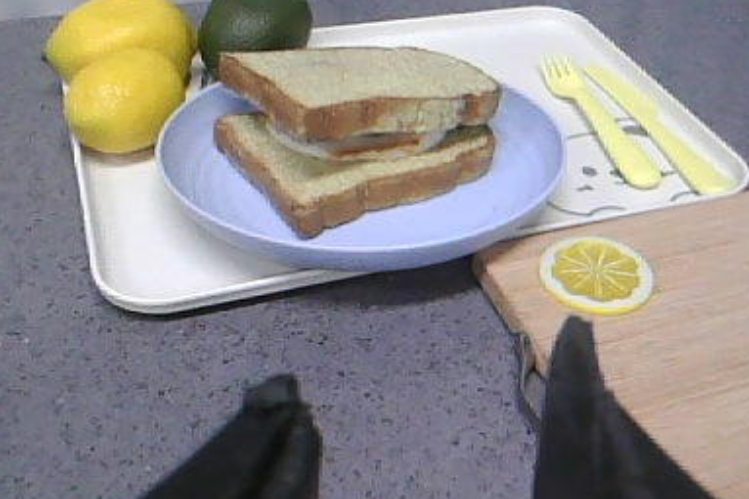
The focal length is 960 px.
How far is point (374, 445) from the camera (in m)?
0.408
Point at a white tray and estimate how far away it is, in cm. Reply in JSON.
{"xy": [157, 263], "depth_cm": 49.1}
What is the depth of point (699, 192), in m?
0.564
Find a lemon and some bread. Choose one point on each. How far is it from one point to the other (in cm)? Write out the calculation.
Lemon: pixel (122, 96), depth: about 53.7 cm
Bread: pixel (321, 94), depth: about 48.8 cm
Gap across the image: about 11.7 cm
Depth gap = 53.7 - 48.8 = 4.9 cm
Total distance = sqrt(gap across the image^2 + depth gap^2) = sqrt(11.7^2 + 4.9^2) = 12.7 cm
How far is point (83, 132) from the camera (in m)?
0.538
